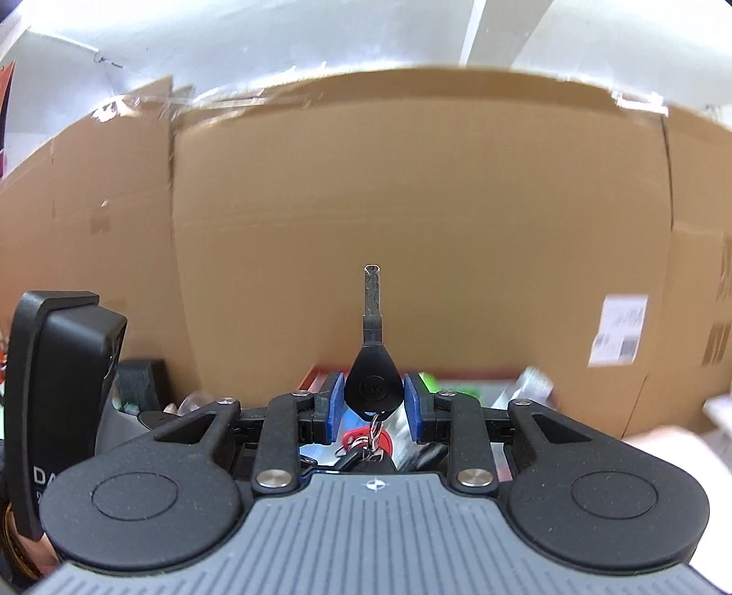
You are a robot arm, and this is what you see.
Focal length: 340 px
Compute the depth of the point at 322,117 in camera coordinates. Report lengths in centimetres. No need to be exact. 33 centimetres
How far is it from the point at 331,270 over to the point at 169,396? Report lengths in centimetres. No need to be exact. 33 centimetres
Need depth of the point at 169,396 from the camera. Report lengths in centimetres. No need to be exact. 44 centimetres
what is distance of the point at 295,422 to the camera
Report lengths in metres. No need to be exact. 0.08 metres
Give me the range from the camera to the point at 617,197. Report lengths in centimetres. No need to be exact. 29 centimetres
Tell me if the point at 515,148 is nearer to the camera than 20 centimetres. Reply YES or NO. NO
